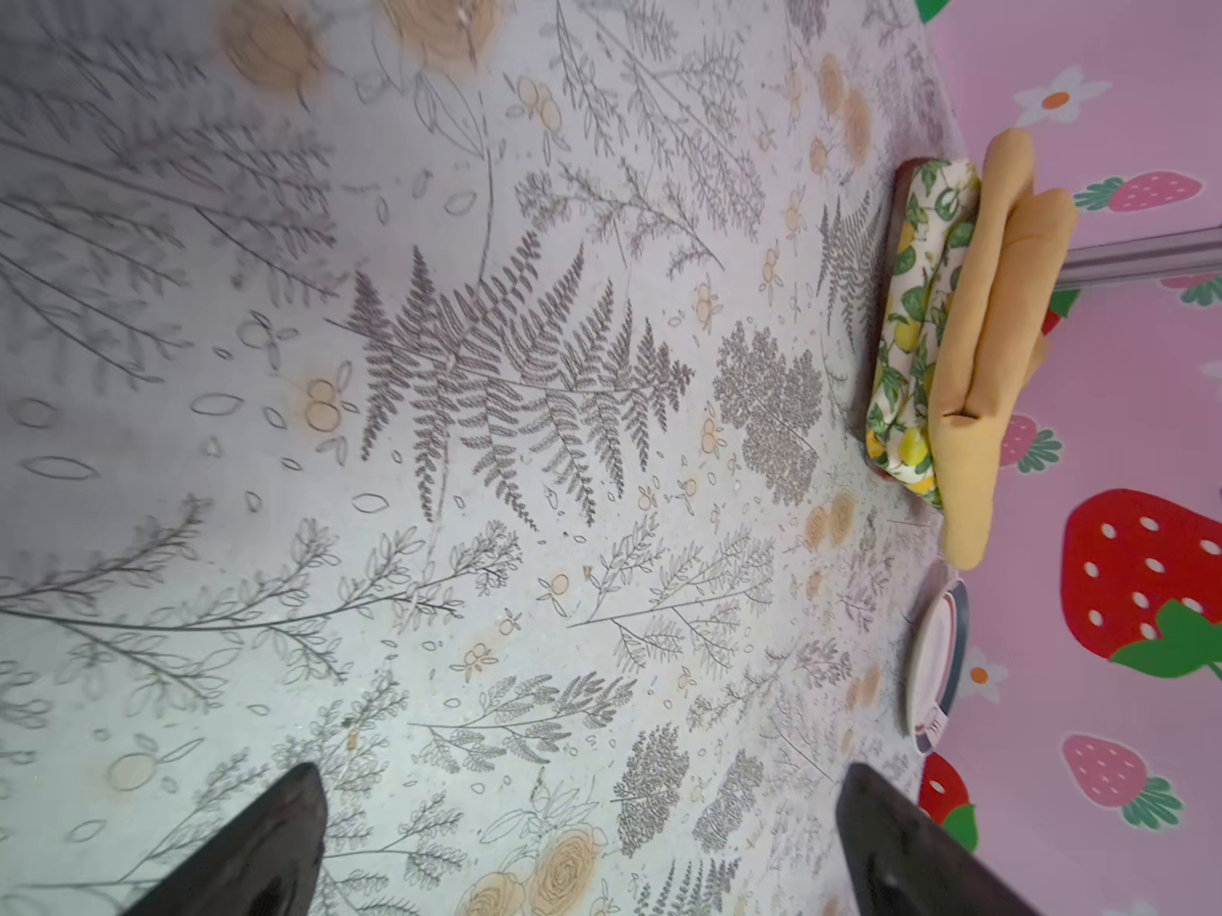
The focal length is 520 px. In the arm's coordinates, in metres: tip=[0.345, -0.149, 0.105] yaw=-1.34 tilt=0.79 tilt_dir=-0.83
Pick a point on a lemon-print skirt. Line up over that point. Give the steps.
Lemon-print skirt: pixel (906, 324)
Going straight down, the gripper lands at: (377, 638)
Error right in the picture ≈ 0.341 m
Error up in the picture ≈ 0.126 m
Picture right, in the arm's axes = (cos(yaw), sin(yaw)) = (cos(-1.34), sin(-1.34)) = (0.229, -0.973)
Picture up, in the arm's axes = (-sin(yaw), cos(yaw)) = (0.973, 0.229)
Move = error right · picture right + error up · picture up = 0.341 · (0.229, -0.973) + 0.126 · (0.973, 0.229) = (0.201, -0.303) m
Target = tip + move = (0.345, -0.149) + (0.201, -0.303) = (0.546, -0.452) m
Length of the move = √(0.201² + (-0.303)²) = 0.364 m
Lined up before the move (within 0.02 m)? 0.364 ≥ 0.02, so no
